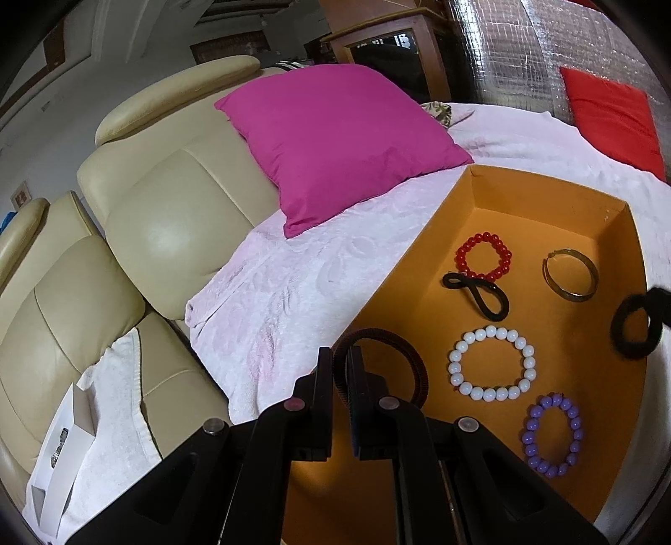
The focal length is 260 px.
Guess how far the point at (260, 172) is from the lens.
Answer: 429 mm
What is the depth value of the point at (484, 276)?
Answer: 202 mm
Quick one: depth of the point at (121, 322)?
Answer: 417 mm
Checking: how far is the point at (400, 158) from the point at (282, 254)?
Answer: 245 mm
